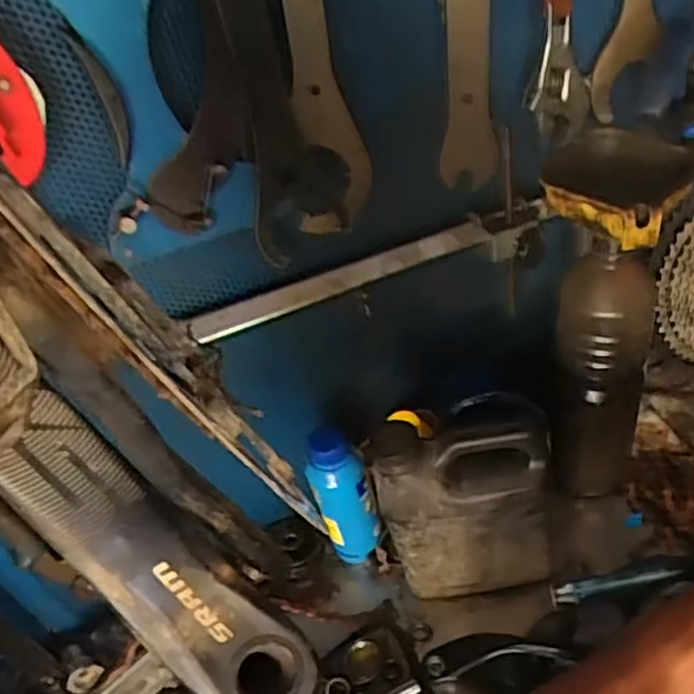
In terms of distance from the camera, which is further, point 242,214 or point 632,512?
point 632,512

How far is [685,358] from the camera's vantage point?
725 millimetres

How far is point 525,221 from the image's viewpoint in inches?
22.77

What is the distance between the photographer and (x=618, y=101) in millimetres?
597

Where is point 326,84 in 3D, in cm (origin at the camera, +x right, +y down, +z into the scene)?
(-0.8, -16.5, 50.4)

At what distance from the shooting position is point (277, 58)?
46.8cm

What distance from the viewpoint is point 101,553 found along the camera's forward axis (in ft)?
0.931

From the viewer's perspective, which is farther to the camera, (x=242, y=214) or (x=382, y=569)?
(x=382, y=569)

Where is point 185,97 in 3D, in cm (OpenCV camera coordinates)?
(-8.7, -13.9, 46.4)

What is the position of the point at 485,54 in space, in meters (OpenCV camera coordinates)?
(0.102, -0.203, 0.532)

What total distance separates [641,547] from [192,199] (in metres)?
0.460

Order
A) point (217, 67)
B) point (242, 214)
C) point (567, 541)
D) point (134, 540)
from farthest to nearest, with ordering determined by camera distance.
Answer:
point (567, 541)
point (242, 214)
point (217, 67)
point (134, 540)

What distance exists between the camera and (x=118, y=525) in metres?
0.288

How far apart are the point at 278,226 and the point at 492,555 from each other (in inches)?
11.65

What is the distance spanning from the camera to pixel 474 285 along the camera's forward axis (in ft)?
2.058

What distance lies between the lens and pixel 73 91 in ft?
1.479

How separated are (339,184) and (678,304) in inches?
15.02

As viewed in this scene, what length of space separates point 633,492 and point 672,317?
0.623 ft

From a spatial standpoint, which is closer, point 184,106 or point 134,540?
point 134,540

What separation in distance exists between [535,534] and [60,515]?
0.364m

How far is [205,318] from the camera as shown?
52.9cm

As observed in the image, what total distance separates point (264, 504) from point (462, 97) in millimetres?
387

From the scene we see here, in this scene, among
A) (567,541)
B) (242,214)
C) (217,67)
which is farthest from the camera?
(567,541)
